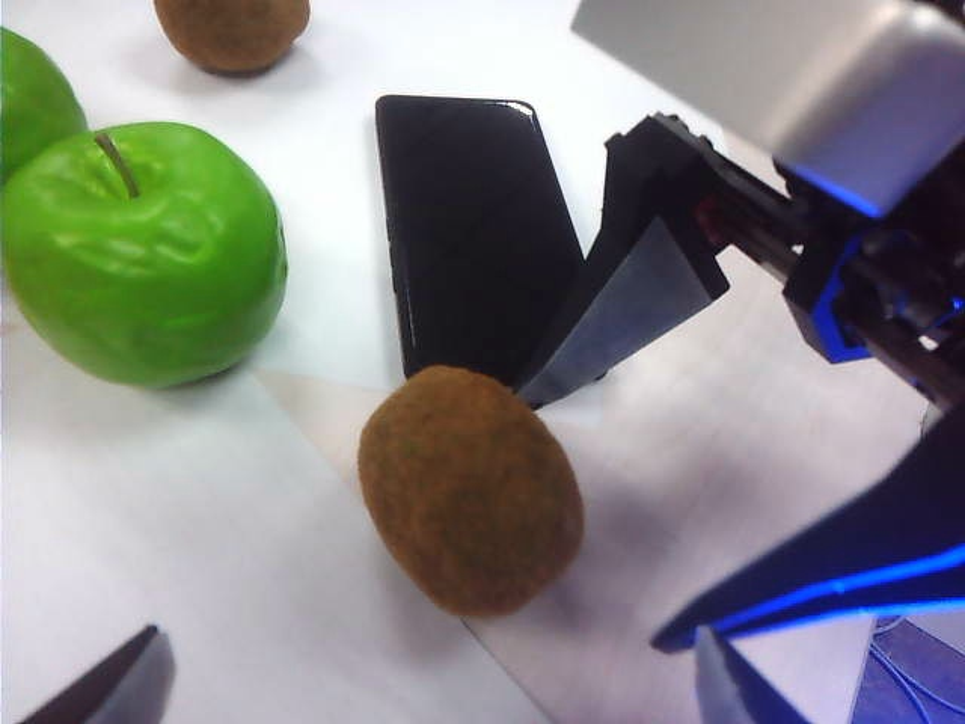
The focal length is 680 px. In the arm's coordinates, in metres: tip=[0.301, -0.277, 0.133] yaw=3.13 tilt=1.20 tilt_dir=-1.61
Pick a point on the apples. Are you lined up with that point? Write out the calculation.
Apples: pixel (142, 249)
Spot straight below the gripper: below the image
Offset right in the image ≈ -0.084 m
Offset up in the image ≈ 0.106 m
Image right, in the arm's axes = (cos(yaw), sin(yaw)) = (cos(3.13), sin(3.13)) = (-1.000, 0.012)
Image up, in the arm's axes = (-sin(yaw), cos(yaw)) = (-0.012, -1.000)
Move = offset right × image right + offset up × image up = -0.084 × (-1.000, 0.012) + 0.106 × (-0.012, -1.000) = (0.083, -0.107) m
New position = tip + move = (0.301, -0.277) + (0.083, -0.107) = (0.384, -0.384) m
Distance to move = √(0.083² + (-0.107)²) = 0.135 m
Lined up (within 0.02 m)? 0.135 ≥ 0.02, so no
